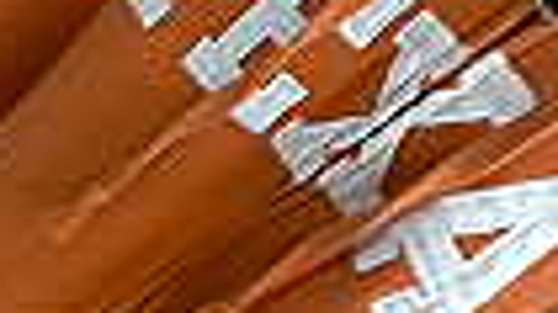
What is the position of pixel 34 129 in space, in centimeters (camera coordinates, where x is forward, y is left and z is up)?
(22.4, 11.9, 1.3)

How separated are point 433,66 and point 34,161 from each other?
0.599 ft

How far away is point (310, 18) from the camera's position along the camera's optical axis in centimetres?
19.4

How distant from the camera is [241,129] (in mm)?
204

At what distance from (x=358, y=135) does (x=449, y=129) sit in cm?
3.4

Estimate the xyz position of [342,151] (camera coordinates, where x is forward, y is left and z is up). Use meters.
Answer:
(0.197, -0.026, 0.002)

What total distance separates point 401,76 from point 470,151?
38 mm

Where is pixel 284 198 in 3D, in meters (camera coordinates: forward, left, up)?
(0.205, -0.002, -0.018)

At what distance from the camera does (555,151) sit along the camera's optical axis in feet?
0.587

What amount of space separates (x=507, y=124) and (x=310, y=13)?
0.281 ft

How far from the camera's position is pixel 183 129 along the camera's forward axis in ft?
0.667

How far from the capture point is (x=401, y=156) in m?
0.192

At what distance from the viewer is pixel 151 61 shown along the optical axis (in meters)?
0.210

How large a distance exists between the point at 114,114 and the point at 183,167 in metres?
0.042

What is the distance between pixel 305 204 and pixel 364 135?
0.038 meters

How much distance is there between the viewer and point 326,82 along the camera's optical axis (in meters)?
0.196

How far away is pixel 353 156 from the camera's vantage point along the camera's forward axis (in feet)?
0.645

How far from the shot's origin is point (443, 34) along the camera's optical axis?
0.185m
